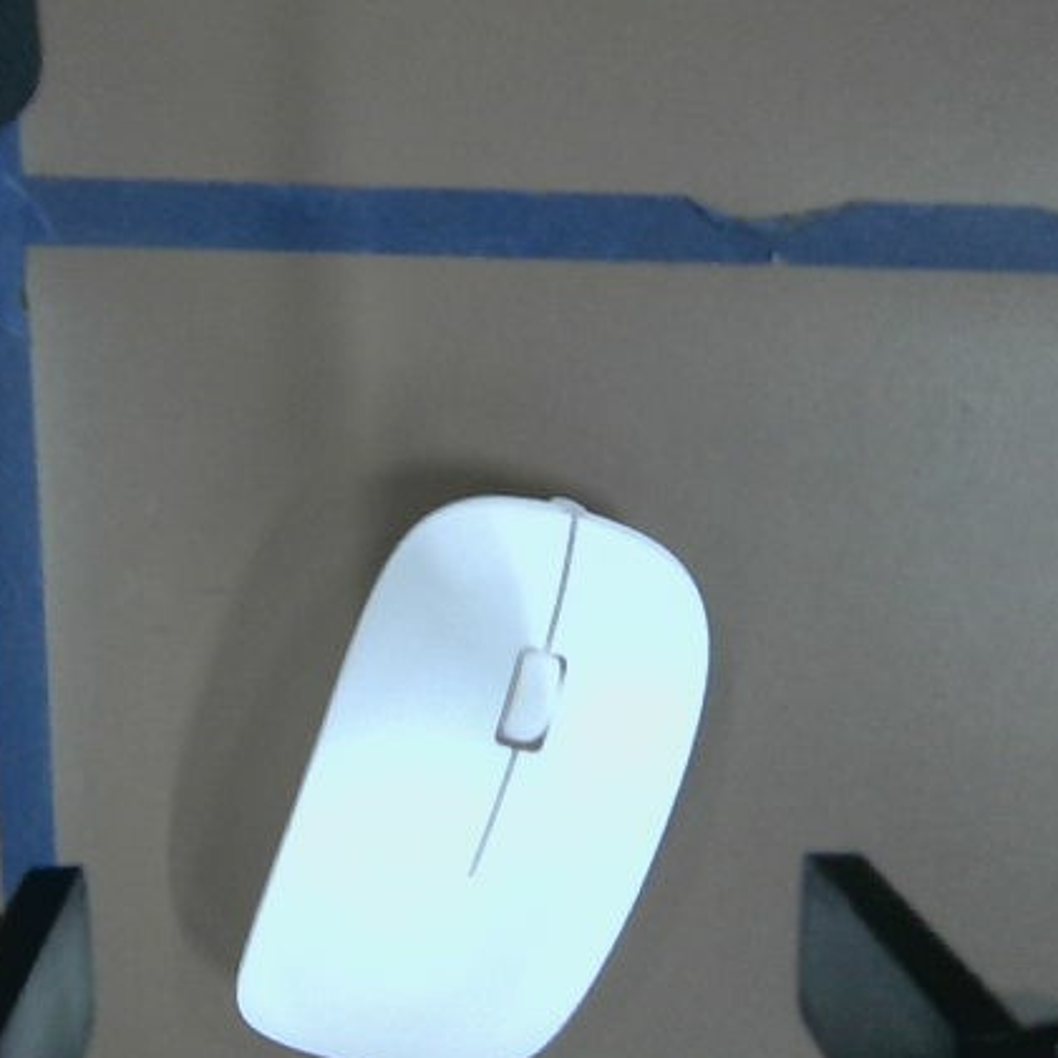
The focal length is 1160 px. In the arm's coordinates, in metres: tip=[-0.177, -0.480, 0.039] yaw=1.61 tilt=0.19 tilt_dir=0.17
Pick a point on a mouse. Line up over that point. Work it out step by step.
Mouse: at (464, 855)
Going straight down, the gripper lands at: (425, 802)
Offset right in the picture ~ 0.006 m
Offset up in the picture ~ -0.009 m
Picture right, in the arm's axes = (cos(yaw), sin(yaw)) = (cos(1.61), sin(1.61)) = (-0.039, 0.999)
Picture up, in the arm's axes = (-sin(yaw), cos(yaw)) = (-0.999, -0.039)
Move = offset right * picture right + offset up * picture up = 0.006 * (-0.039, 0.999) + (-0.009) * (-0.999, -0.039) = (0.009, 0.006) m
Target = tip + move = (-0.177, -0.480) + (0.009, 0.006) = (-0.168, -0.474) m
Length of the move = sqrt(0.009**2 + 0.006**2) = 0.011 m
Lined up before moving (within 0.02 m)? 0.011 < 0.02, so yes
